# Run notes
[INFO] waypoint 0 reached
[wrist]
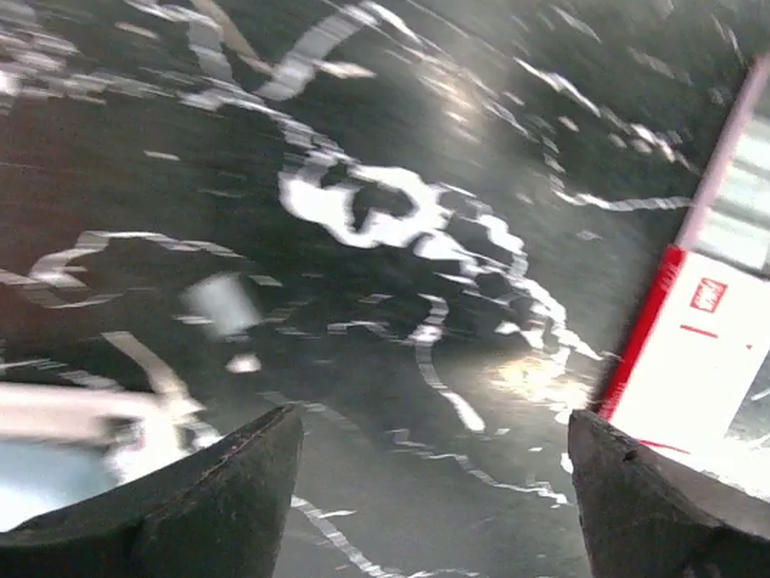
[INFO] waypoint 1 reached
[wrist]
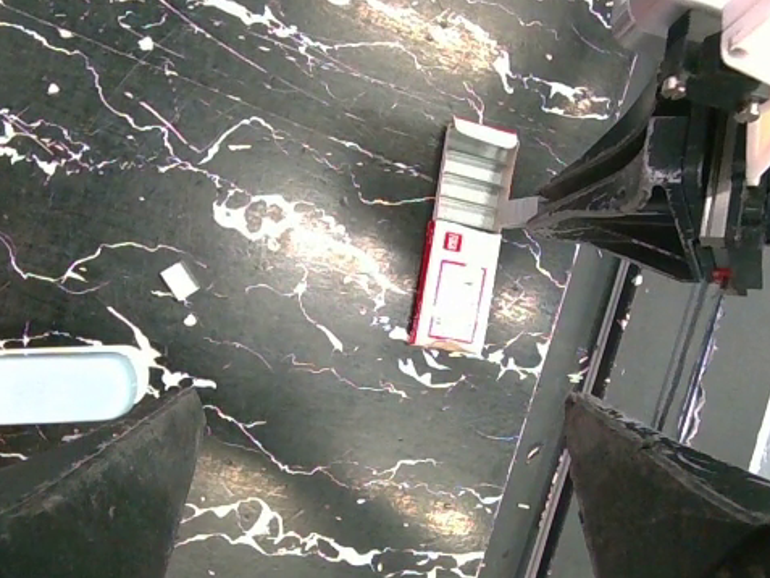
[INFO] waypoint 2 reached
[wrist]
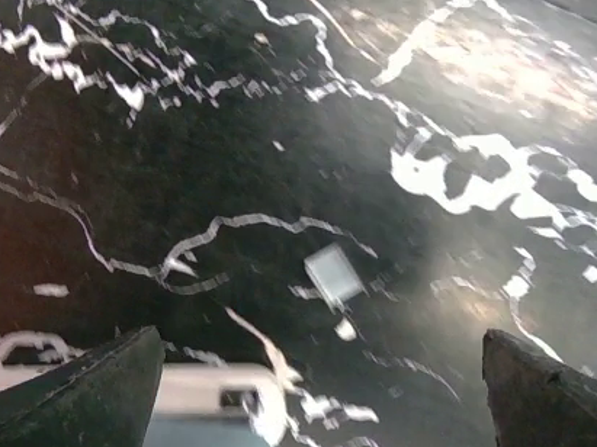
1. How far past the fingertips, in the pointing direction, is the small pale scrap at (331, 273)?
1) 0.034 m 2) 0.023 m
1)
